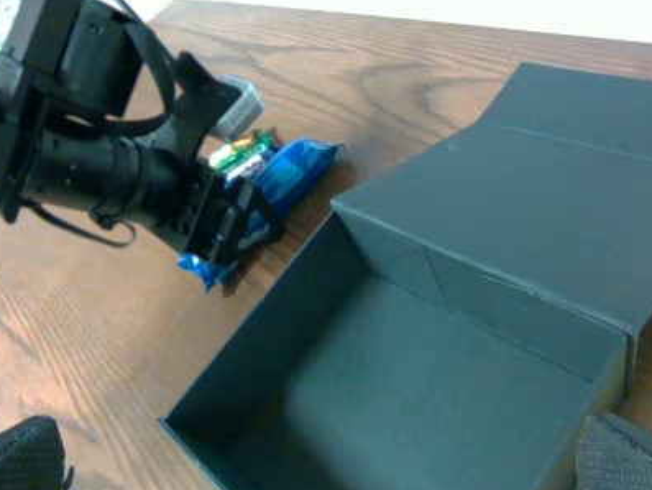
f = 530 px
Which object has the greater depth, the point at (84,78) or the point at (114,342)? Reply in plain English.
Of the pair the point at (84,78) and the point at (114,342), the one farther out is the point at (114,342).
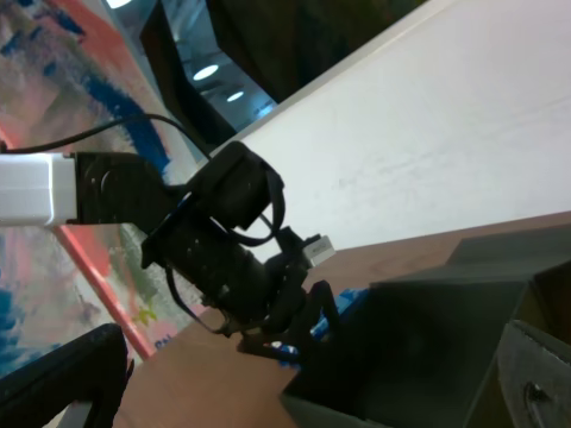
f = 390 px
Which object has the greater depth, the point at (139,376) or the point at (359,89)? Reply in plain English.
Of the pair the point at (139,376) and the point at (359,89), the one farther out is the point at (139,376).
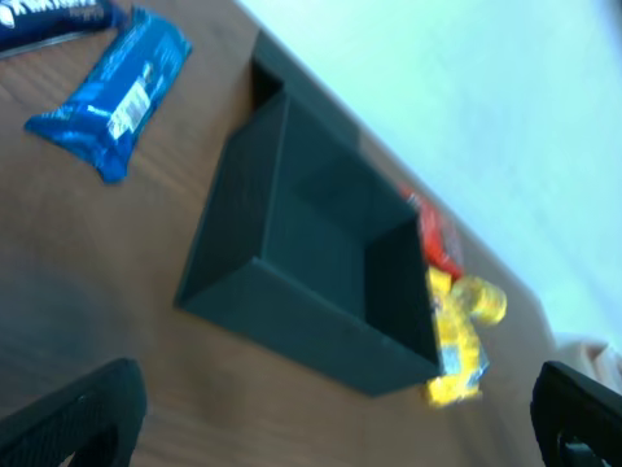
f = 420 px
Which object has the greater depth, the point at (327,215) or the point at (517,321)? Reply in plain English.
Of the pair the point at (327,215) and the point at (517,321), the one farther out is the point at (517,321).
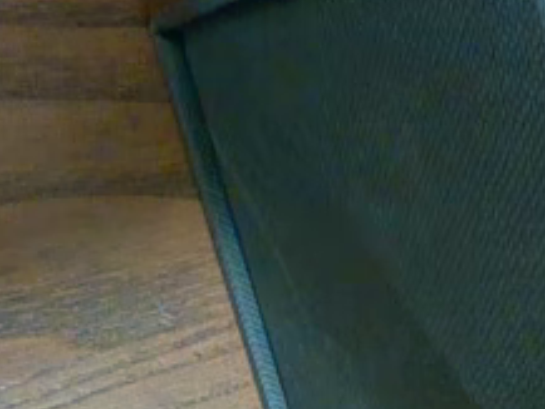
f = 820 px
Which object has the greater depth, the point at (478,79) or the point at (337,377)? Reply in plain English.
Of the pair the point at (478,79) and the point at (337,377), the one farther out is the point at (337,377).
